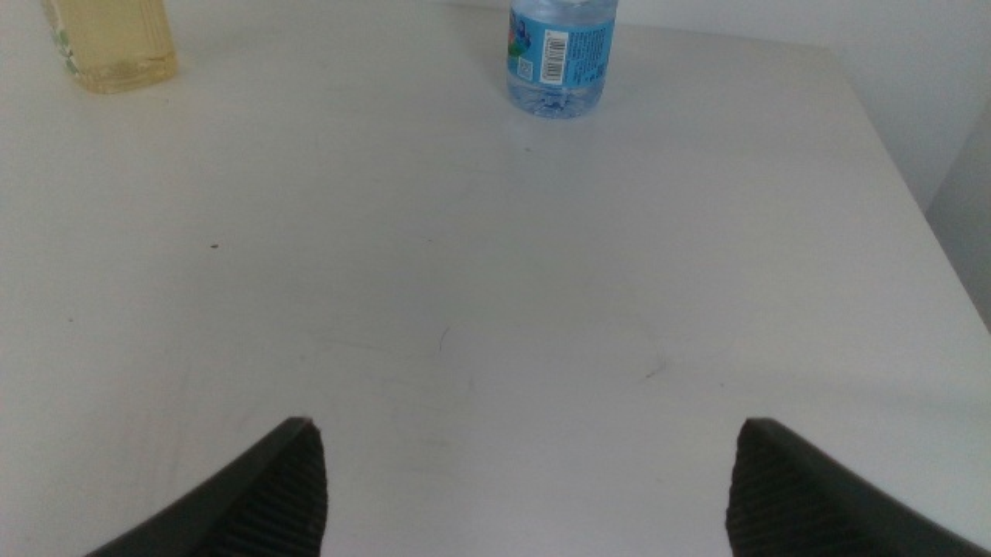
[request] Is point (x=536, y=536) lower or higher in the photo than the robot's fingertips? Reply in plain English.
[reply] Point (x=536, y=536) is lower in the photo.
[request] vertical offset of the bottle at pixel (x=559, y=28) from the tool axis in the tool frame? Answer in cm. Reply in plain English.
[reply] 6.5 cm up in the tool frame.
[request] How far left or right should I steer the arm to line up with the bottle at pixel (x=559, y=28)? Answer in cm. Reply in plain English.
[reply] That's 3.1 cm right.
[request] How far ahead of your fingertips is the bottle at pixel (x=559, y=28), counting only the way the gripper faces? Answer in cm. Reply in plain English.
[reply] It's 35.6 cm.
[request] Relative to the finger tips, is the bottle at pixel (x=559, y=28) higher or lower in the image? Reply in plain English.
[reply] In the image, the bottle at pixel (x=559, y=28) appears higher than the finger tips.
